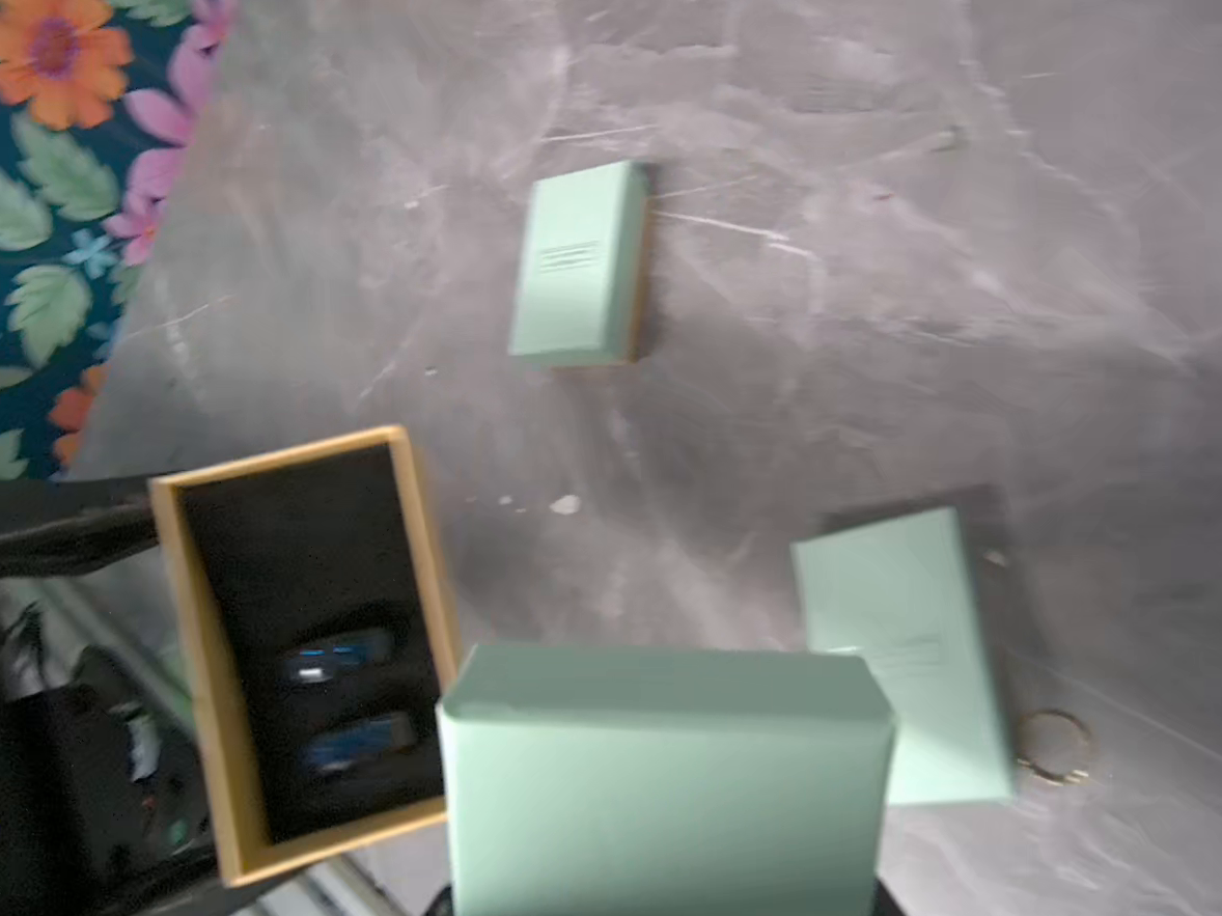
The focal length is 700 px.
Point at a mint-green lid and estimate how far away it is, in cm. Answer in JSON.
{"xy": [663, 778], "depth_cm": 7.8}
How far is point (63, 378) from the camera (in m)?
0.60
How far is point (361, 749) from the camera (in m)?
0.15
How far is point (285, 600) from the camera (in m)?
0.15
